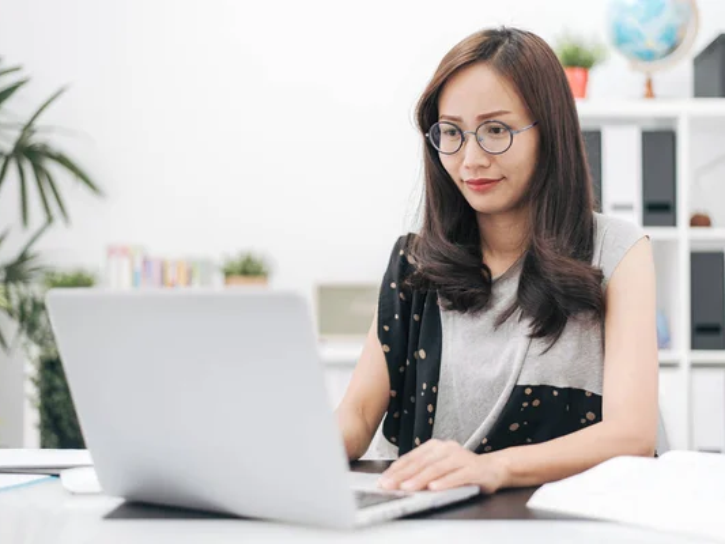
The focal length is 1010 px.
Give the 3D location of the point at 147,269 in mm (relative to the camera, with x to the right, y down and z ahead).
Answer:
(-689, -7, 3229)

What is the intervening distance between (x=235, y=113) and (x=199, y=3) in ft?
1.33

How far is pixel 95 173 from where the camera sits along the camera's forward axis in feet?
11.4

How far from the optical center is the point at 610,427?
121cm

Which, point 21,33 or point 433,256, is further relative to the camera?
point 21,33

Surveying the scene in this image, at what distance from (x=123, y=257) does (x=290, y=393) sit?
2.57m

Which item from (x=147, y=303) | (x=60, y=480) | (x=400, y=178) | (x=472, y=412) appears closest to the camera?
(x=147, y=303)

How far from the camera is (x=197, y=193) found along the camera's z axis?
346cm

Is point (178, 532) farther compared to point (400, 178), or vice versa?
point (400, 178)

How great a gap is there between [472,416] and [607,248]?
1.04 feet

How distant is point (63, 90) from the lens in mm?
3451

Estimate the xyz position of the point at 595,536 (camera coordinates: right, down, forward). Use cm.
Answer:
(18, 21, 80)

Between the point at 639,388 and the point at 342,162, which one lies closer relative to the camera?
the point at 639,388

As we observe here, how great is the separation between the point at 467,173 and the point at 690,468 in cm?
61

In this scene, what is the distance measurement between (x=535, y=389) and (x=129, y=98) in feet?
7.94

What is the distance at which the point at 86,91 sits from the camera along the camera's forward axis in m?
3.49

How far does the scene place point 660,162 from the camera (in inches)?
118

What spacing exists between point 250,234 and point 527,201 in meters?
2.03

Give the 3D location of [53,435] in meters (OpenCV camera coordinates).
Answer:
(-0.93, 0.50, 3.04)

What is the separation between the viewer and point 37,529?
860mm

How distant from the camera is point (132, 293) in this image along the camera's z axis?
0.82m

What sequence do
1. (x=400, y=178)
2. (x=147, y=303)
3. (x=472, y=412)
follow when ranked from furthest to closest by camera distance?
1. (x=400, y=178)
2. (x=472, y=412)
3. (x=147, y=303)

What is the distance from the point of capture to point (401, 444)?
1.54 meters
